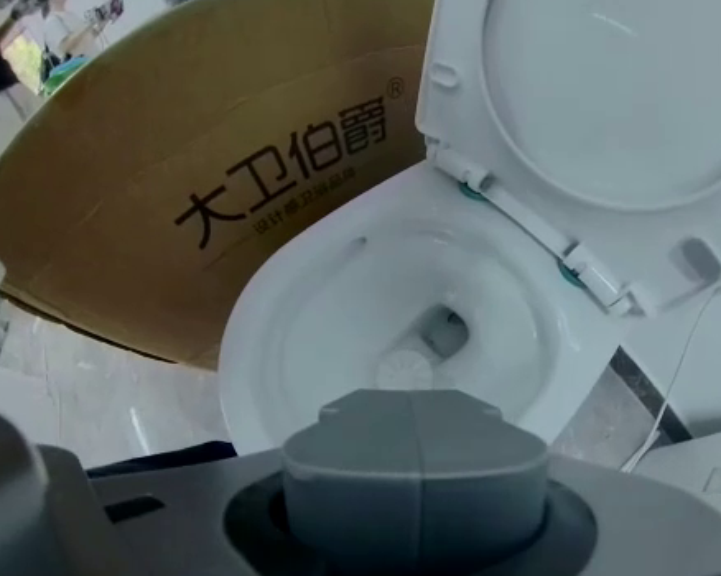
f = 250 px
- Which is at a greater distance from the camera, the bowl seen at (251, 354) or pixel (362, 167)?
[A] the bowl seen at (251, 354)
[B] pixel (362, 167)
- [B] pixel (362, 167)
- Between pixel (461, 362) and pixel (438, 334), which is at greater depth?
[A] pixel (438, 334)
[B] pixel (461, 362)
- [A] pixel (438, 334)
- pixel (494, 167) further than 0.1 m from cam
[A] Yes
[B] No
- [A] Yes
- Give me the depth of pixel (343, 142).
[A] 0.741 m
[B] 0.363 m
[C] 0.178 m
[D] 1.513 m
- [B] 0.363 m
- Find out if pixel (525, 278) is farther than 0.5 m from the camera
[A] Yes
[B] No
- [B] No
- Pixel (504, 260) is less than 0.52 m from camera, true?
[A] Yes
[B] No
- [A] Yes
